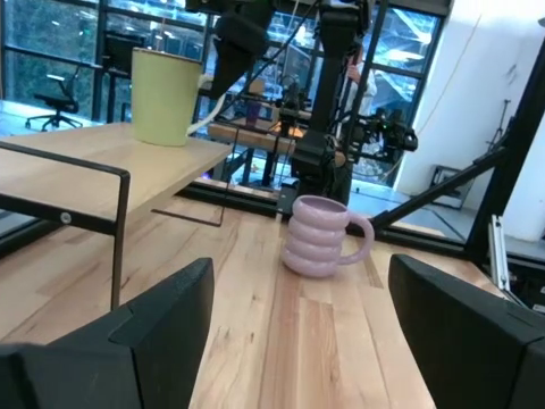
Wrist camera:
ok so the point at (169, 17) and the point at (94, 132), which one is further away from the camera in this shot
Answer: the point at (169, 17)
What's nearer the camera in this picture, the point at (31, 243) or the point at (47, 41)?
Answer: The point at (31, 243) is nearer the lens.
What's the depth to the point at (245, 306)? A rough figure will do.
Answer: Its depth is about 17 inches.
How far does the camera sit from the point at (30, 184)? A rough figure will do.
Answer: It's about 11 inches away.
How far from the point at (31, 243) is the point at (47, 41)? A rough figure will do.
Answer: My estimate is 177 inches.
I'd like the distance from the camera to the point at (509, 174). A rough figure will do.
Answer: 29 inches, roughly.
